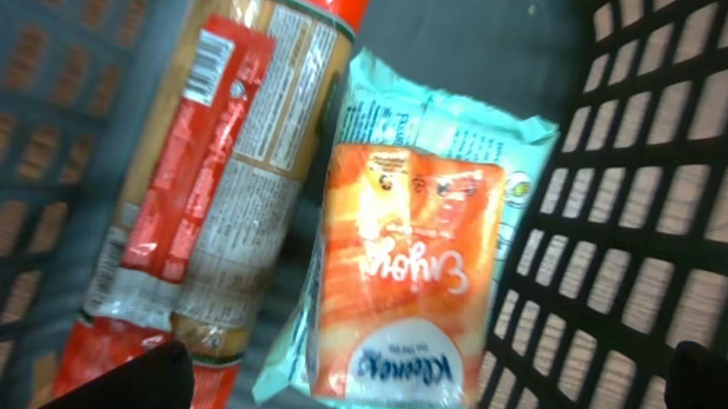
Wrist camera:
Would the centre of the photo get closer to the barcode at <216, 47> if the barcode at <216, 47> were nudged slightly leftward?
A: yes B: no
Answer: B
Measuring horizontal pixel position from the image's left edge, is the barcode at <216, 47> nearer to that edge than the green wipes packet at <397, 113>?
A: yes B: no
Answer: A
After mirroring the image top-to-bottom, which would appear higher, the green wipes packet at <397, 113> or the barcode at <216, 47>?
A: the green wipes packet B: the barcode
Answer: A
